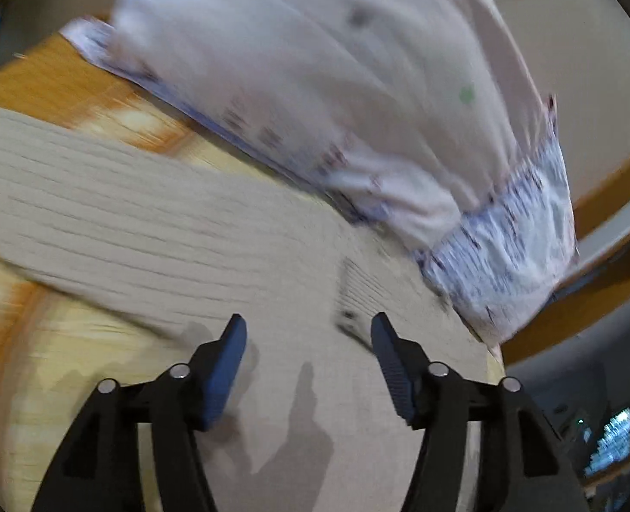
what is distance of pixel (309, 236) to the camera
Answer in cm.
About 24.0cm.
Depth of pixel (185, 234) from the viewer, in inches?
About 6.3in.
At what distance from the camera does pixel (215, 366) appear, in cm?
About 7.8cm.
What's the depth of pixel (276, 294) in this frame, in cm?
About 18.4cm.
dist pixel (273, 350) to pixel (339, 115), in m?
About 0.202m.
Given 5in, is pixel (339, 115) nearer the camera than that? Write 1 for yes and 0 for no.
0
